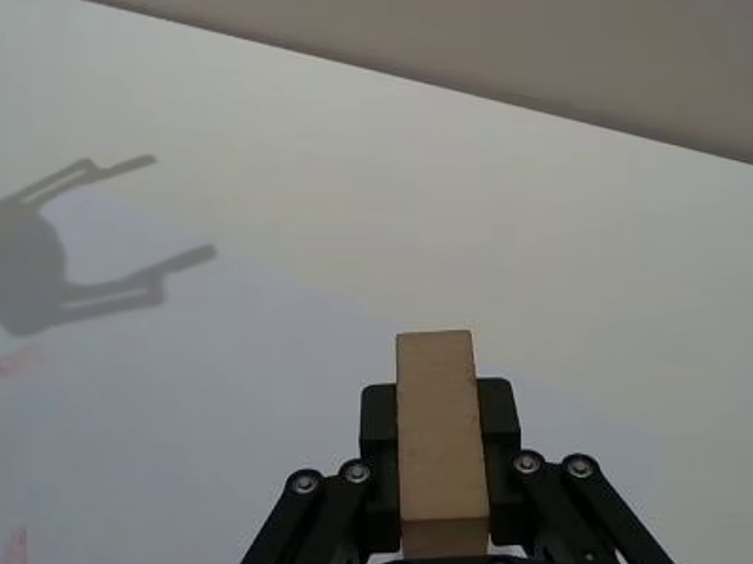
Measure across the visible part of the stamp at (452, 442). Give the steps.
Actual size ~ 1.7 cm
Endpoints: (399, 444), (482, 441)
Apparent size = sqrt((482 - 399)**2 + (444 - 441)**2) = 83 px
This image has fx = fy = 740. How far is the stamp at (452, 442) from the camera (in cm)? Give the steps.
Distance from the camera = focal length * actual size / apparent size = 740 * 1.7 / 83 = 15.2 cm
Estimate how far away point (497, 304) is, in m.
0.307
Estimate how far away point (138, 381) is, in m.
0.280
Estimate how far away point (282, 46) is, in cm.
49.5
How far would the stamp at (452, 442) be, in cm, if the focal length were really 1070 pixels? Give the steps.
Distance from the camera = focal length * actual size / apparent size = 1070 * 1.7 / 83 = 21.9 cm
